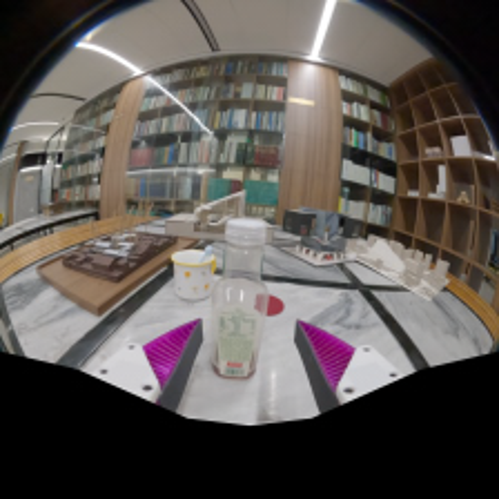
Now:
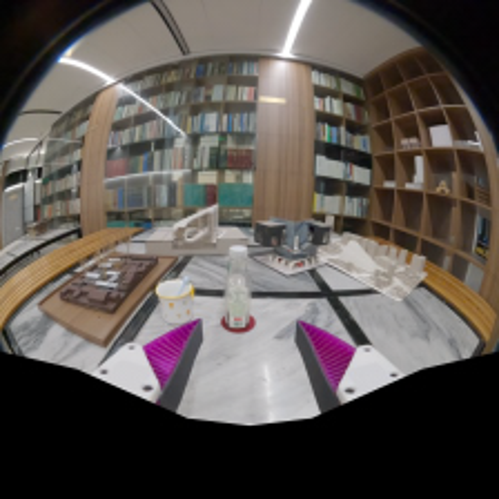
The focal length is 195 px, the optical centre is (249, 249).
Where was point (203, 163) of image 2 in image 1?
[230, 159]
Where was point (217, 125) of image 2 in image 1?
[245, 122]
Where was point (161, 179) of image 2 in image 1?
[186, 171]
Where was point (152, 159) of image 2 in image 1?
[178, 150]
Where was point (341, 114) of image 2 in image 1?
[368, 121]
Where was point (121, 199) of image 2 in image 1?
[143, 188]
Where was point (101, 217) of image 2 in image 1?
[121, 204]
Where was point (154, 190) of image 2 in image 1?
[178, 182]
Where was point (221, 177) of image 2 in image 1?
[247, 174]
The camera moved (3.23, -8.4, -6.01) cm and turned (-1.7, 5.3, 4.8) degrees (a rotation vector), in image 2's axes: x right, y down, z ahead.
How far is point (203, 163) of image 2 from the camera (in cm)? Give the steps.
Same point in image 1: (230, 159)
Lens distortion: too large to triangulate
Depth by eye ≈ 222.2 cm
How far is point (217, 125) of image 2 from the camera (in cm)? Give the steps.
Same point in image 1: (245, 122)
Lens distortion: too large to triangulate
Depth by eye ≈ 206.8 cm
